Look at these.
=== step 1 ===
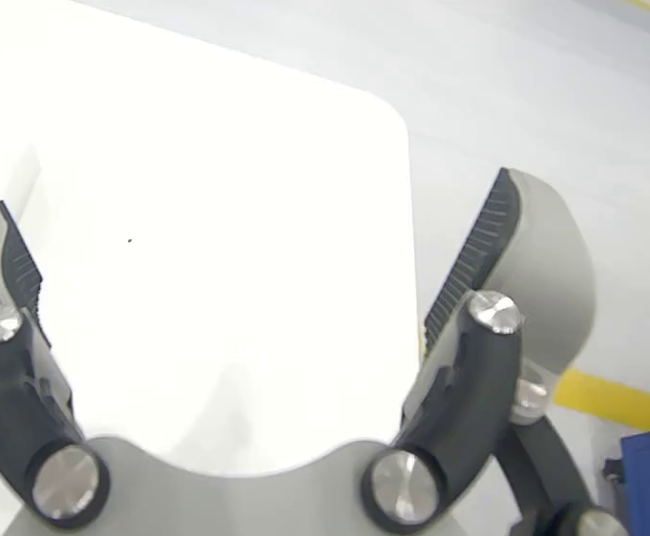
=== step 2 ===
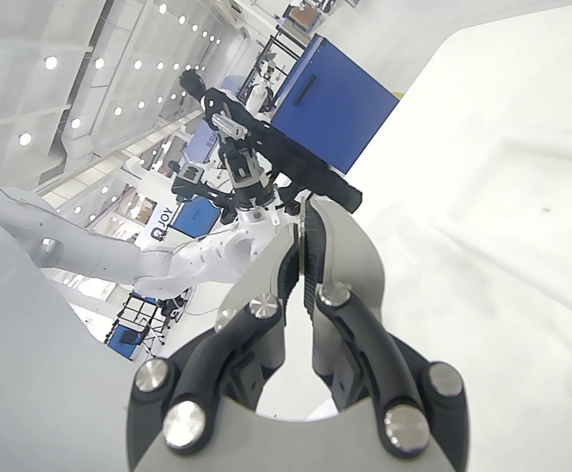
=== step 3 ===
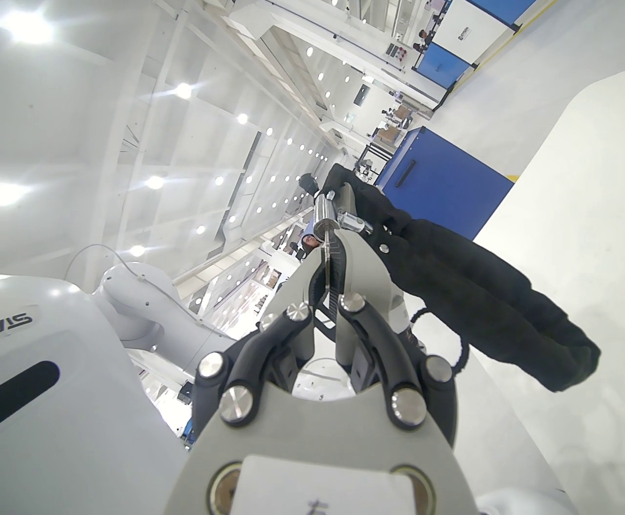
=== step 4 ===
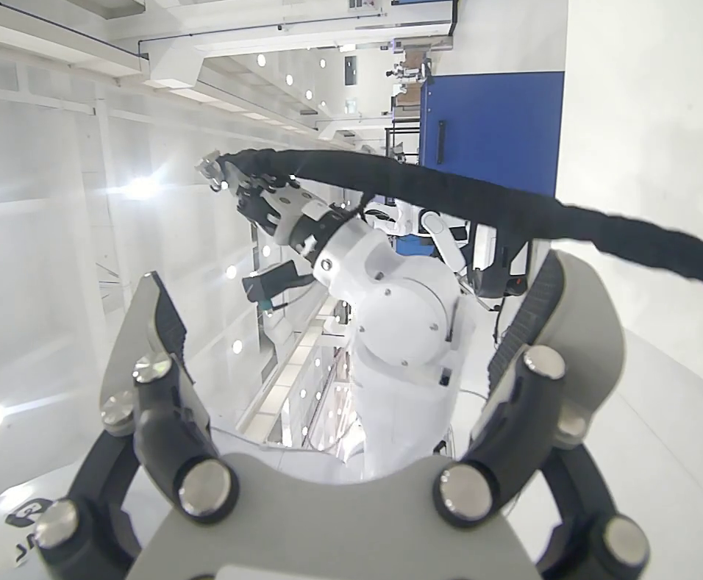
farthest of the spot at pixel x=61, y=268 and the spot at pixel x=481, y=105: the spot at pixel x=61, y=268
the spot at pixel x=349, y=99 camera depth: 612.5 centimetres
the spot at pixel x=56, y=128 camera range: 273.0 centimetres
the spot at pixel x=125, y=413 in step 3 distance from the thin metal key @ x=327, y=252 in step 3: 28.3 centimetres
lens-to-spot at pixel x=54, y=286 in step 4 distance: 290.6 centimetres
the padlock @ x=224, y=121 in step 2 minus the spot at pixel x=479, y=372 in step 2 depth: 8.4 centimetres
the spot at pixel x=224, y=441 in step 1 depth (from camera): 30.7 centimetres
